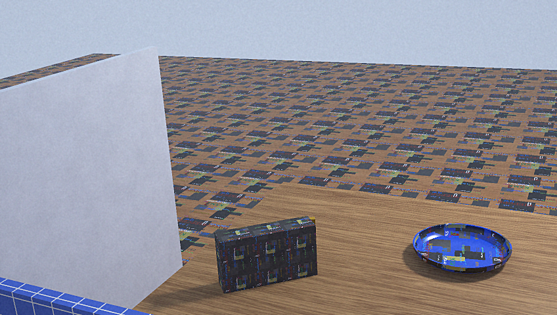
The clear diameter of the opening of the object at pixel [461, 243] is 16.0 cm.
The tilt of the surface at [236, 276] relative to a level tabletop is 90°.
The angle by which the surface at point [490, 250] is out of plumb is 90°.
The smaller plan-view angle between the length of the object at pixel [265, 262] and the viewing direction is 74°.
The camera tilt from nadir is 71°.
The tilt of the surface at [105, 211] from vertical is 0°.
